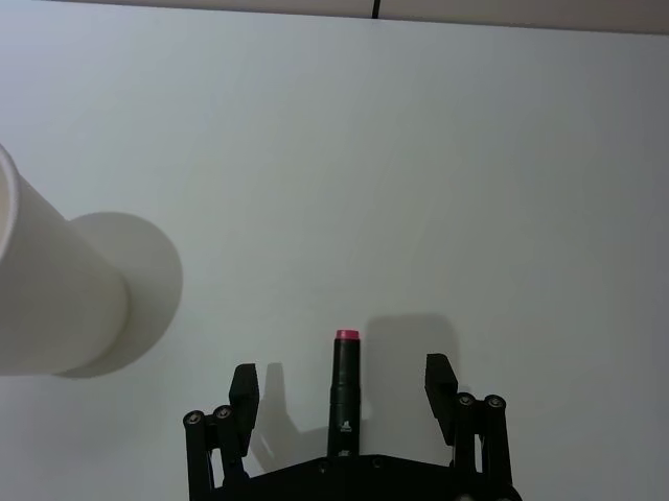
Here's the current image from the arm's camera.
Question: What's the distance from my viewpoint to the pen at pixel [345, 388]?
Answer: 20.6 centimetres.

Question: Camera distance of point [89, 24]?
Answer: 27.4 centimetres.

Question: How far is point [638, 207] from where the picture was taken?
Answer: 26.4 centimetres.

Question: Where along the depth axis is point [31, 79], counting from the camera?
Answer: 26.0 centimetres.

Question: Straight-line distance, point [638, 207] to the pen at pixel [345, 388]?
Answer: 22.3 centimetres.

Question: So how far away from us is point [417, 223] in this picture?
Answer: 25.0 centimetres.

